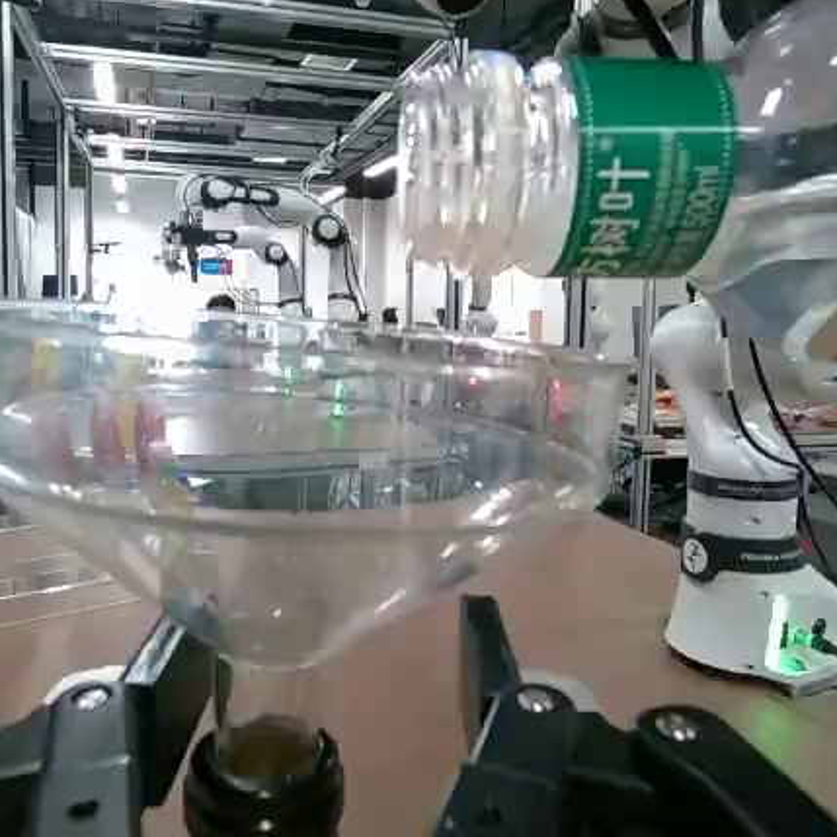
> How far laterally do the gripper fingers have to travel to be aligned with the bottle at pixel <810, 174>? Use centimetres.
Close to 9.8 centimetres to the right.
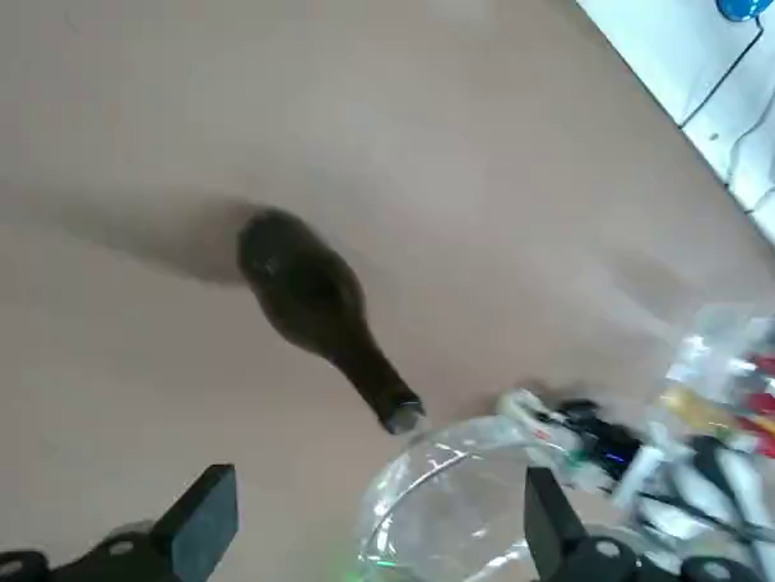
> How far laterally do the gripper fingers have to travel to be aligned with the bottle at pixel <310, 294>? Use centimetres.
Close to 7.5 centimetres to the left.
